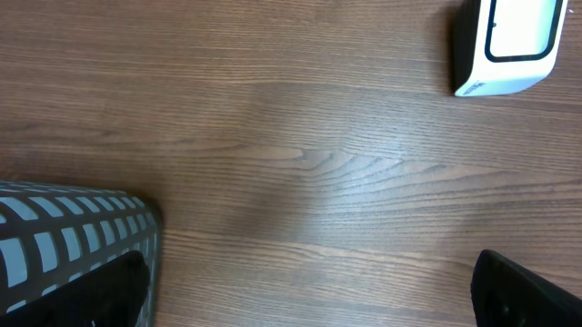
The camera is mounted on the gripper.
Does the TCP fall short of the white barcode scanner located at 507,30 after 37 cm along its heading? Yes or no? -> No.
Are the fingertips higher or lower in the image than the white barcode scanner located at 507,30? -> Lower.
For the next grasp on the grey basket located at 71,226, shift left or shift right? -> Left.
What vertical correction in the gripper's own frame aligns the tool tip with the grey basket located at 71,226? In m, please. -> Down by 0.058 m.
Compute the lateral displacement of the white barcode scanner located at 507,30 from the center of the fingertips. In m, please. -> Right by 0.229 m.
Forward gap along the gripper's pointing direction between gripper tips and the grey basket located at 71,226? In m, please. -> 0.095 m.
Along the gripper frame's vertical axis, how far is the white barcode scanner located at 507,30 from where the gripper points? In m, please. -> Up by 0.064 m.
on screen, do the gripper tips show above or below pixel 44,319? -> Above.
